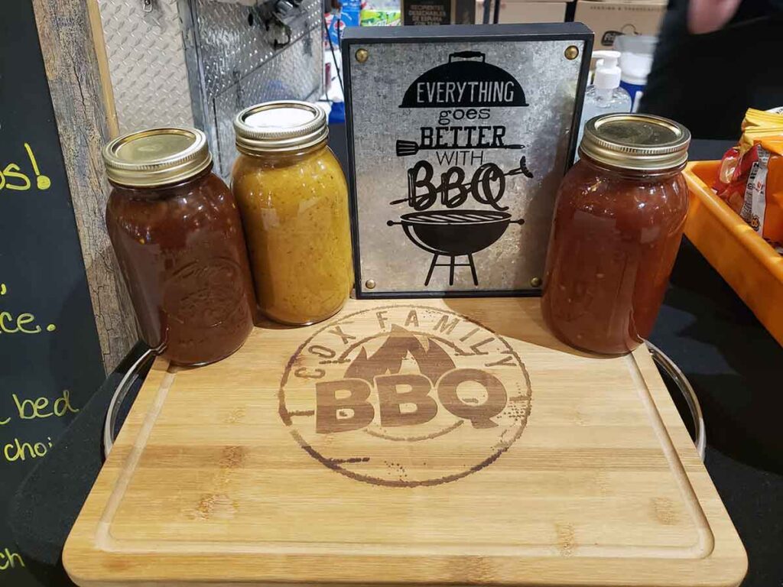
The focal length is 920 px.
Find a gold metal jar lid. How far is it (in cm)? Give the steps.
Position in the image: (636, 141)
Opposite edges: (582, 137), (687, 147)
Size in pixels = √((687 − 582)² + (147 − 137)²) = 105 px
Real size ≈ 7.4 cm
Distance from the camera = focal length × real size / size in pixels = 920 × 7.4 / 105 = 64.8 cm
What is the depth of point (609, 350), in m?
0.71
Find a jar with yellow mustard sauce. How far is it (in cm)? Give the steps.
Position in the image: (292, 212)
Opposite edges: (276, 102), (311, 323)
Size in pixels = √((311 − 276)² + (323 − 102)²) = 224 px
Real size ≈ 16.7 cm
Distance from the camera = focal length × real size / size in pixels = 920 × 16.7 / 224 = 68.6 cm
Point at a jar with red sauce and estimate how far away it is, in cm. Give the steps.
Position in the image: (616, 233)
Opposite edges: (588, 348), (644, 116)
Size in pixels = √((644 − 588)² + (348 − 116)²) = 239 px
Real size ≈ 17.2 cm
Distance from the camera = focal length × real size / size in pixels = 920 × 17.2 / 239 = 66.2 cm
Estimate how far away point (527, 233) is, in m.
0.75
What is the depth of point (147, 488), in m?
0.61
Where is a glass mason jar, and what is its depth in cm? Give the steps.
Position in the image: (178, 246)
Opposite edges: (145, 131), (211, 361)
Size in pixels = √((211 − 145)² + (361 − 131)²) = 239 px
Real size ≈ 16.9 cm
Distance from the camera = focal length × real size / size in pixels = 920 × 16.9 / 239 = 65.1 cm
